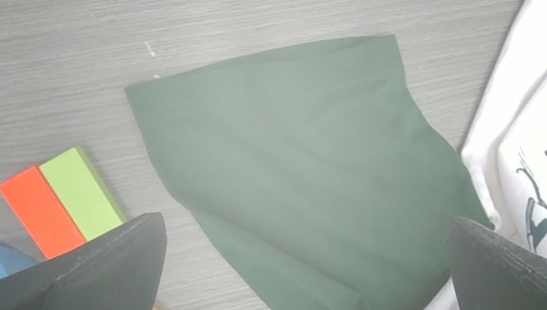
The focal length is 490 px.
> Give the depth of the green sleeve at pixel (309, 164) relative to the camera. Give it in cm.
approx. 32.4 cm
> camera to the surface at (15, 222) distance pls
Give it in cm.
approx. 31.7 cm
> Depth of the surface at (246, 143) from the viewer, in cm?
approx. 32.0 cm
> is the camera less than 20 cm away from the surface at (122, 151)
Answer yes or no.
no
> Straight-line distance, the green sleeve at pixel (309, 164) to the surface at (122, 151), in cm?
approx. 12.1 cm
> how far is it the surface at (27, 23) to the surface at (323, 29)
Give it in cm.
approx. 18.5 cm
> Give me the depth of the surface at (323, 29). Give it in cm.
approx. 32.5 cm
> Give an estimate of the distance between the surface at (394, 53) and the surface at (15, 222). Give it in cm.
approx. 26.7 cm
